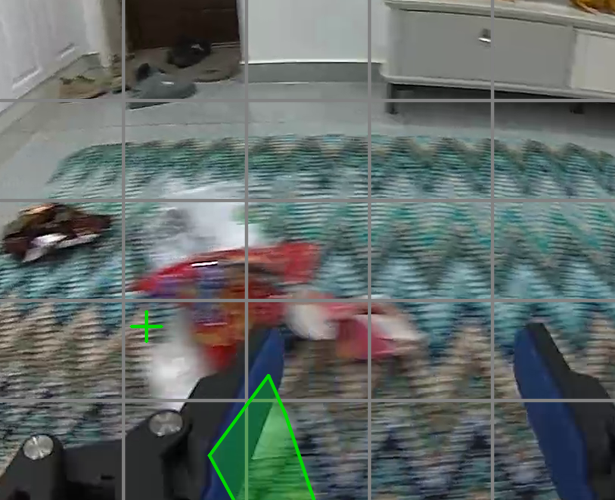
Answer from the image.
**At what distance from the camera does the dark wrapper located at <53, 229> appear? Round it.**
Approximately 0.33 m.

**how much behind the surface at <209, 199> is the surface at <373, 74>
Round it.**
Approximately 1.42 m.

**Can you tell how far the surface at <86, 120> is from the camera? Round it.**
Approximately 1.76 m.

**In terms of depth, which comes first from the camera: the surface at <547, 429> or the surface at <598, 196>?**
The surface at <547, 429>.

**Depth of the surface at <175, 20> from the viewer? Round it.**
Approximately 2.33 m.

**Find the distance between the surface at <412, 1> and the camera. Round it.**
Approximately 1.27 m.

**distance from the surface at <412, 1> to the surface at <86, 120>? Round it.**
Approximately 1.38 m.

